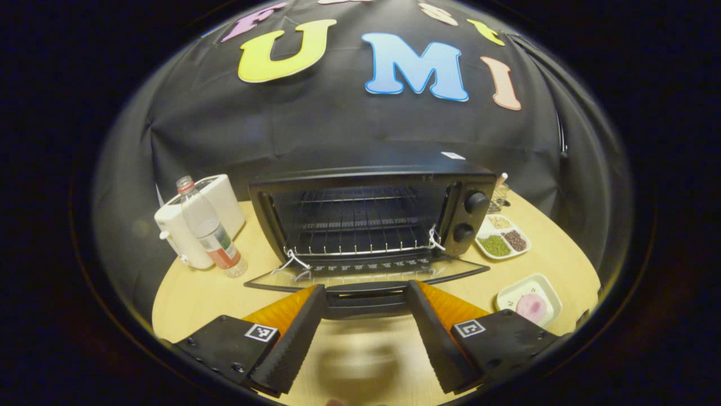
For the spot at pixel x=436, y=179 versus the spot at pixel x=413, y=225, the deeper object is the spot at pixel x=413, y=225.
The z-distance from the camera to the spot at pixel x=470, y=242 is 26cm.
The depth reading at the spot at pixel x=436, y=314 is 8cm.
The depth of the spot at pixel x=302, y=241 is 33cm.
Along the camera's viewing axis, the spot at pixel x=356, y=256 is 31cm out.
